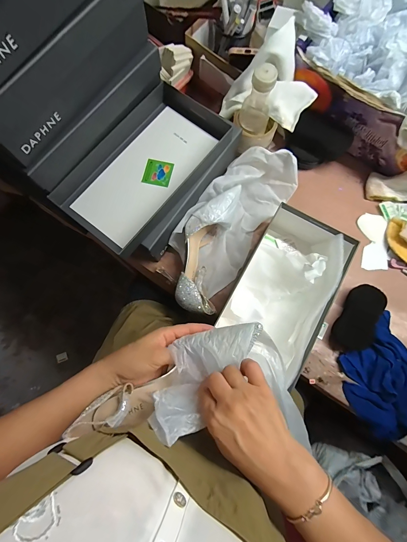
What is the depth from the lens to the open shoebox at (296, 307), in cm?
49.8
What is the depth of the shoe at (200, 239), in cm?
52.2
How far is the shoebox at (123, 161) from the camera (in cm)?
50.0
